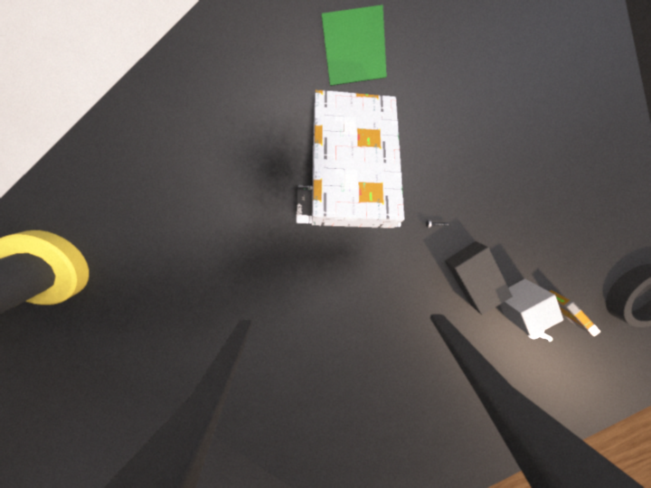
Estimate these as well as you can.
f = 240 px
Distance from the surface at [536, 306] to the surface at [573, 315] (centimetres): 9
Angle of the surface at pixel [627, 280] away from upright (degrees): 0
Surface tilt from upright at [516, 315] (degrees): 0
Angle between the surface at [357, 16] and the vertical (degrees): 90
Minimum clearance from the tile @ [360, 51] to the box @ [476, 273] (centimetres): 24
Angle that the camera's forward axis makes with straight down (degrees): 20
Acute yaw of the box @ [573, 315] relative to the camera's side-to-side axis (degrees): 41
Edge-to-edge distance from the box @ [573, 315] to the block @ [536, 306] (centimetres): 2
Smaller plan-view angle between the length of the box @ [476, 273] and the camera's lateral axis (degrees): 55
